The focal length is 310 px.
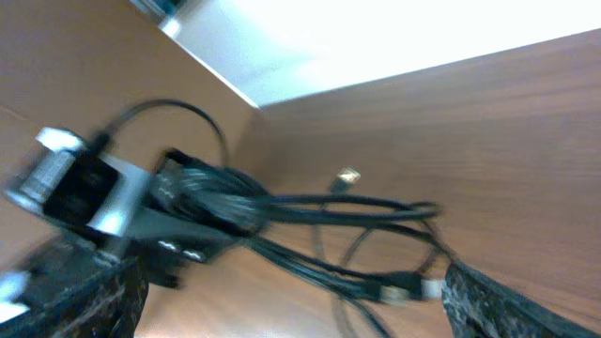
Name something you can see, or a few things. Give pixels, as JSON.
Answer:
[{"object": "small pale plug", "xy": [347, 176]}, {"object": "cables", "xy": [319, 211]}]

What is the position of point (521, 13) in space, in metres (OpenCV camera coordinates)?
(0.342, -0.235, 0.461)

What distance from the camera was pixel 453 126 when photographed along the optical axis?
516mm

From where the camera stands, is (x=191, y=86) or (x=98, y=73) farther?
(x=191, y=86)

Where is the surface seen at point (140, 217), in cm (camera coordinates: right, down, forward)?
(-10.4, 3.3, 20.0)

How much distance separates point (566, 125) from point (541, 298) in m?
0.23

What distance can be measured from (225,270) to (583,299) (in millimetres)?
648

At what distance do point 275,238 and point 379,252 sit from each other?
265 mm

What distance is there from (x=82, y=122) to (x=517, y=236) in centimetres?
95.0

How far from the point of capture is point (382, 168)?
575mm

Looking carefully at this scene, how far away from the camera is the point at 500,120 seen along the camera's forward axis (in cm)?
46.3

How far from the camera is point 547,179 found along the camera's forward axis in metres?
0.38

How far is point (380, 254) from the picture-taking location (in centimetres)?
48.6

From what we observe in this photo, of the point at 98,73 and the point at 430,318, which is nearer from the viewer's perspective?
the point at 430,318

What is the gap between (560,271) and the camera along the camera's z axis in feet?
1.08

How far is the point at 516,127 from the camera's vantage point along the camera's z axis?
443 mm

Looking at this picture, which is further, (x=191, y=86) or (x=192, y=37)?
(x=191, y=86)

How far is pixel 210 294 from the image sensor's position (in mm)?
737
